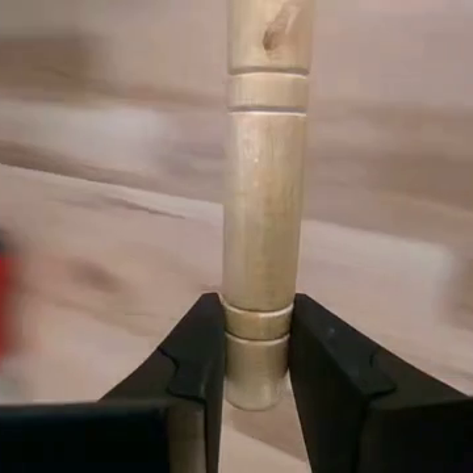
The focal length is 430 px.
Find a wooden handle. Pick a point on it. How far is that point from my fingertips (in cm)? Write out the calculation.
Where the fingertips would meet: at (261, 308), depth ≈ 10.9 cm
Wooden handle: at (268, 21), depth ≈ 7.3 cm
Forward = object depth - fingertip depth = 7.3 - 10.9 = -3.6 cm
Right of the fingertips ≈ -0.2 cm
Down from the fingertips ≈ -5.6 cm
Distance = √(forward² + right² + down²) = √((-3.6)² + (-0.2)² + (-5.6)²) = 6.7 cm
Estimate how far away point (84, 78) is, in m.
0.255
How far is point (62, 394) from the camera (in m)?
0.342
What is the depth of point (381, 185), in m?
0.182
